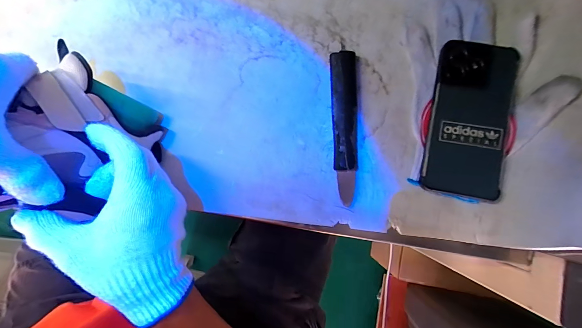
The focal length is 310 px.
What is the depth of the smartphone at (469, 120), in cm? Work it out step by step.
Edge pixels: (481, 43), (458, 195)
Real span across the view ≈ 16.2 cm
Span in pixels = √((481 − 458)² + (195 − 43)²) = 154 px
Depth = focal length × real span ÷ span in pixels = 310 × 16.2 ÷ 154 = 32.6 cm
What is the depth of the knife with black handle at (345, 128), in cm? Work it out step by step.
Edge pixels: (342, 50), (348, 206)
Real span across the view ≈ 17.2 cm
Span in pixels = √((348 − 342)² + (206 − 50)²) = 156 px
Depth = focal length × real span ÷ span in pixels = 310 × 17.2 ÷ 156 = 34.2 cm
